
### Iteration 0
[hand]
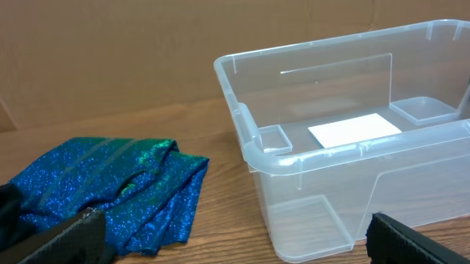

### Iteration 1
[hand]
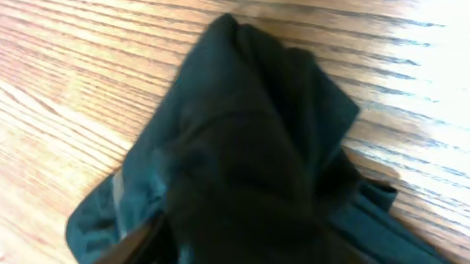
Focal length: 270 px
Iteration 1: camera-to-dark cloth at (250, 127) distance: 9.3 centimetres
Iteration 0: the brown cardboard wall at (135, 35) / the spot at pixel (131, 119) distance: 17.3 centimetres
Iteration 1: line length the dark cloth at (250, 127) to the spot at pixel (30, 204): 29.0 centimetres
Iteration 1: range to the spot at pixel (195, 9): 12.7 centimetres
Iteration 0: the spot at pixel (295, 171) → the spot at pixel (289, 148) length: 22.6 centimetres
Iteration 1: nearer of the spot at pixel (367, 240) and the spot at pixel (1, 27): the spot at pixel (367, 240)
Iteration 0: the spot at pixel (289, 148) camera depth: 40.2 centimetres
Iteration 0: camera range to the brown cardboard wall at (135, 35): 53.9 centimetres
